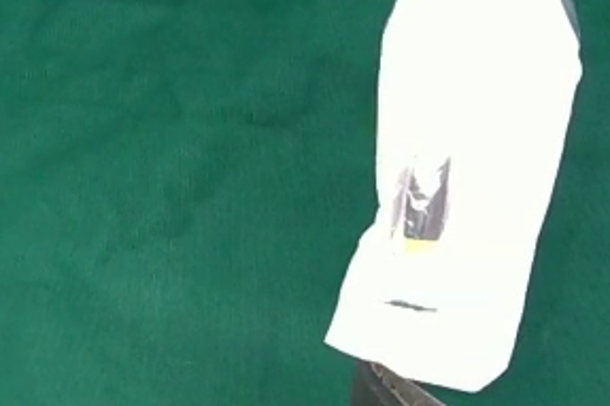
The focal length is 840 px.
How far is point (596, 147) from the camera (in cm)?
22.4
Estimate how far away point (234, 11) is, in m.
0.26
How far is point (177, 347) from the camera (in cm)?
27.6
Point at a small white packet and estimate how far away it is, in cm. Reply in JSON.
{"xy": [479, 71], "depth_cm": 22.3}
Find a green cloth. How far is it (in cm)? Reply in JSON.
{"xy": [83, 179], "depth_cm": 28.4}
